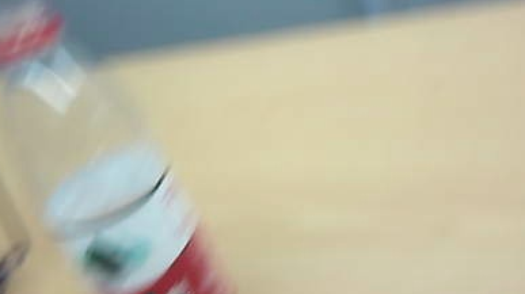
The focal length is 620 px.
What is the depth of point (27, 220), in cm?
56.4
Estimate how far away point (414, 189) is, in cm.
42.3
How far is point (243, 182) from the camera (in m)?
0.50
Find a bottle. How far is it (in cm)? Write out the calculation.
Pixel: (115, 210)
Edge pixels: (50, 231), (168, 167)
Apparent span = sqrt((168 - 50)^2 + (231 - 167)^2) = 134 px
Real span ≈ 6.0 cm
Distance from the camera = focal length * real span / apparent span = 620 * 6.0 / 134 = 27.8 cm
